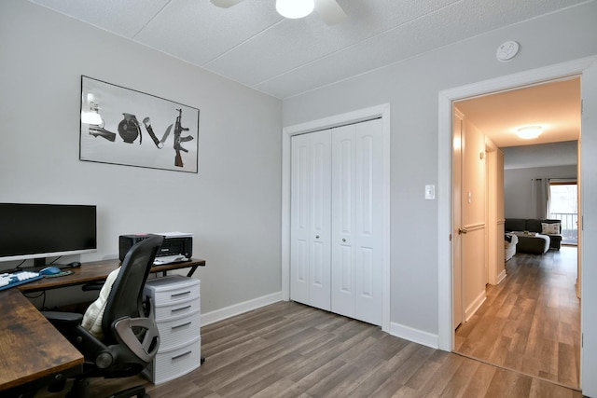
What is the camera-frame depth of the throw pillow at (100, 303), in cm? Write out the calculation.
Opposite edges: (117, 267), (98, 338)
Real size across the line of sight ~ 36.9 cm
Apparent size = sqrt((117 - 98)**2 + (338 - 267)**2) = 73 px
Focal length ~ 310 px
Depth = focal length * real size / apparent size = 310 * 36.9 / 73 = 156.7 cm
